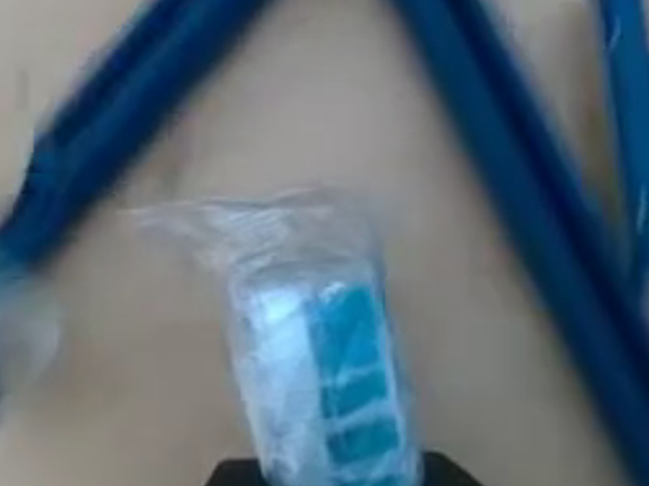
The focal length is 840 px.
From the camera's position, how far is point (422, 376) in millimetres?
117

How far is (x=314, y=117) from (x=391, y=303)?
0.029 metres

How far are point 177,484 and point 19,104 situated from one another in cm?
6.0

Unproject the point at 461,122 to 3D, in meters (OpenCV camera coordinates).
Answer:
(0.018, -0.016, 0.116)

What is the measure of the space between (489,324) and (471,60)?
3.6 cm

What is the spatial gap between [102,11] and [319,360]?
6.1 centimetres

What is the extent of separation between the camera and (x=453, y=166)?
120 mm

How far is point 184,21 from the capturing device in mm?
118

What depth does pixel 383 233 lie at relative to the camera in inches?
4.69

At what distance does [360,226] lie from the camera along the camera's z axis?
4.63 inches

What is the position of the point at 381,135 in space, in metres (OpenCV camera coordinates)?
(0.008, -0.015, 0.121)

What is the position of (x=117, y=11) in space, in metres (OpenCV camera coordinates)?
(-0.030, -0.033, 0.124)

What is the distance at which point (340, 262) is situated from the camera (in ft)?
0.365

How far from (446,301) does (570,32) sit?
0.041 m

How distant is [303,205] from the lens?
0.389ft

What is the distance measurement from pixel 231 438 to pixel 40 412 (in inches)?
1.13

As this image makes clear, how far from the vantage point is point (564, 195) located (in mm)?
113

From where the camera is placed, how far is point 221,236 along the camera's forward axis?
0.389 ft
